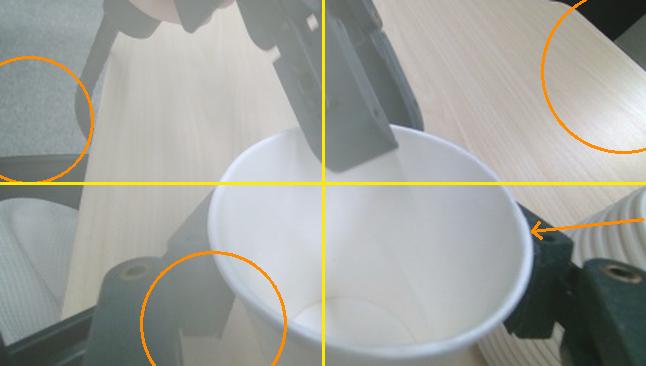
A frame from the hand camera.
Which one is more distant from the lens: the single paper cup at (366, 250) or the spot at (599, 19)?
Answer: spot at (599, 19)
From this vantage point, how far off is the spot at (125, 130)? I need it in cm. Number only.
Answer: 21
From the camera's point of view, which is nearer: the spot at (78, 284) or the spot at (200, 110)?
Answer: spot at (78, 284)
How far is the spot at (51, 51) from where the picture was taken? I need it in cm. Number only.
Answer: 131
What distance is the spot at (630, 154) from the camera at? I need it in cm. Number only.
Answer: 31
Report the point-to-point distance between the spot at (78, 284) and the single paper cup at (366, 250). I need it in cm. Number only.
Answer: 14
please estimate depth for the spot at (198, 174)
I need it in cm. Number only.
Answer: 20
